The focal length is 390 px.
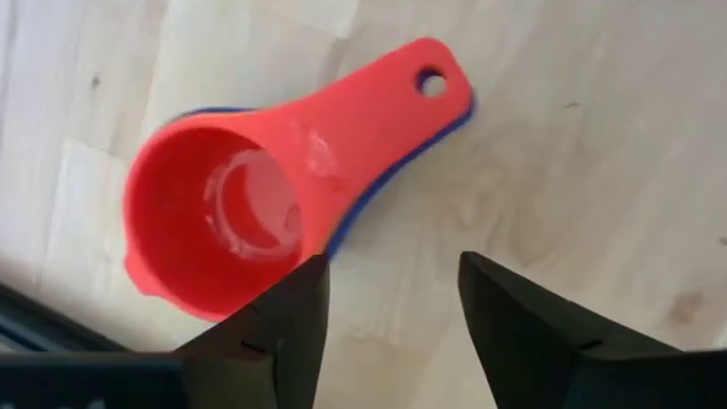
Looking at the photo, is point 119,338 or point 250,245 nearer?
point 250,245

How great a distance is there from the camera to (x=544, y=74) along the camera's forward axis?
16.3 centimetres

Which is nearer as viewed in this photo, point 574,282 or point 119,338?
point 574,282

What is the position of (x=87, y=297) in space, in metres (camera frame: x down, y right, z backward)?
(0.057, -0.169, -0.235)

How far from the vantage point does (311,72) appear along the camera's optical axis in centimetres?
18.2

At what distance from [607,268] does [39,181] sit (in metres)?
0.307

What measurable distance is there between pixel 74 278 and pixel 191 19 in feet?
0.557

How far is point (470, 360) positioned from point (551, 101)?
0.418 ft

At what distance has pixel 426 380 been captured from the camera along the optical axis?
20.2cm

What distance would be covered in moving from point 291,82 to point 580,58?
0.413ft

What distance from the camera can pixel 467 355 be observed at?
195 millimetres

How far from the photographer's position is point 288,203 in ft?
0.565

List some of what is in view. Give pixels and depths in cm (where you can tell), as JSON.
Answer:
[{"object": "orange cup", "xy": [232, 214], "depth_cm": 17.3}, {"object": "dark blue cup", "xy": [347, 221]}]

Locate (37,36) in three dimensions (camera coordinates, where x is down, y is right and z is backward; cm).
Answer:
(-9.1, -17.6, -20.8)

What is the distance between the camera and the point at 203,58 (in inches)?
7.54

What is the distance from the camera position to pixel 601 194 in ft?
0.551

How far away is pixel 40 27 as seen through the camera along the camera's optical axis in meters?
0.206

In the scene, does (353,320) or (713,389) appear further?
(353,320)
